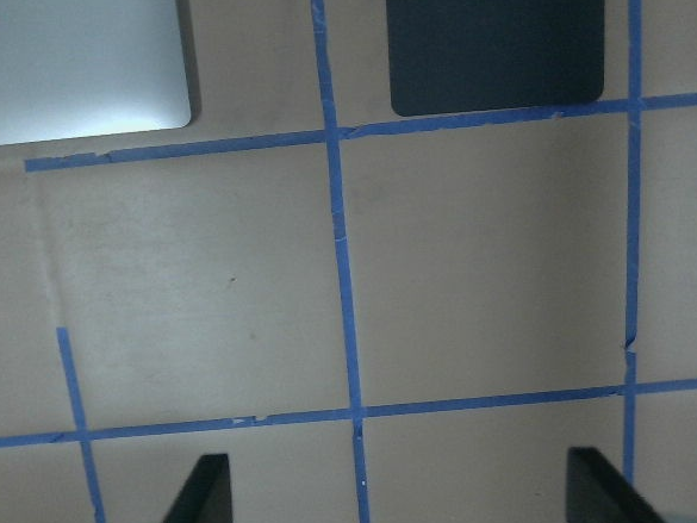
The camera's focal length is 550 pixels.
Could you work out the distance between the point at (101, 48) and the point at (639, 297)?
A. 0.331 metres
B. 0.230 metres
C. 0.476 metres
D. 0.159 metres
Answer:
C.
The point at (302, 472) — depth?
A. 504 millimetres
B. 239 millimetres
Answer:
A.
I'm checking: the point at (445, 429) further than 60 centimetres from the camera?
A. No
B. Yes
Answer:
A.
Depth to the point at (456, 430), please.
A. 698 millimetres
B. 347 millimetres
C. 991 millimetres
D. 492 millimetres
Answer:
D.
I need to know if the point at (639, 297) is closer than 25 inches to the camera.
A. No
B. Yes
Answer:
B.
